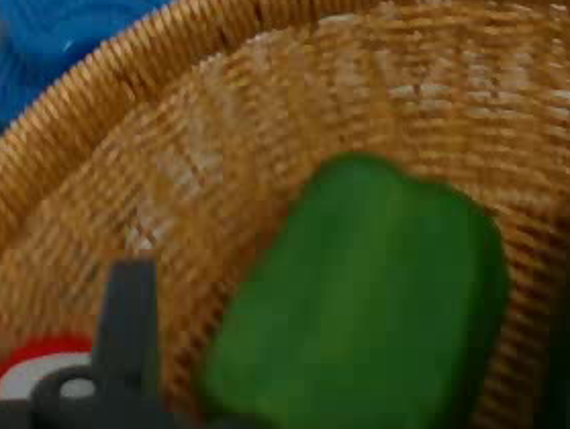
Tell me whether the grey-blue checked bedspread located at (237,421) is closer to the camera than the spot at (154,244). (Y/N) no grey-blue checked bedspread in this image
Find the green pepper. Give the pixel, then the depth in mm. (362,317), 277 mm
